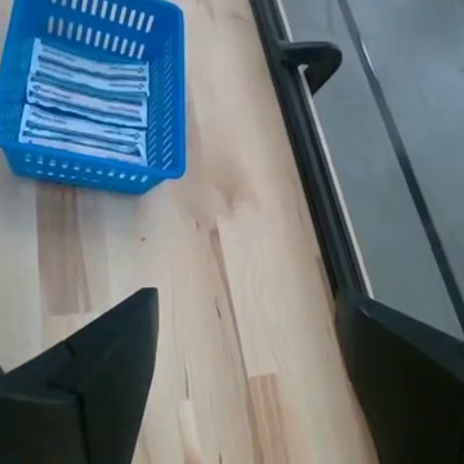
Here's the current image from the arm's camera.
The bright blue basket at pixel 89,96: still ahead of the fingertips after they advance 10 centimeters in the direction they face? yes
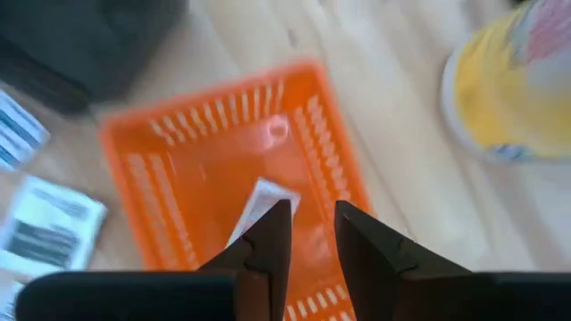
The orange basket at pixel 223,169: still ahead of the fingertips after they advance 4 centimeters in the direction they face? yes
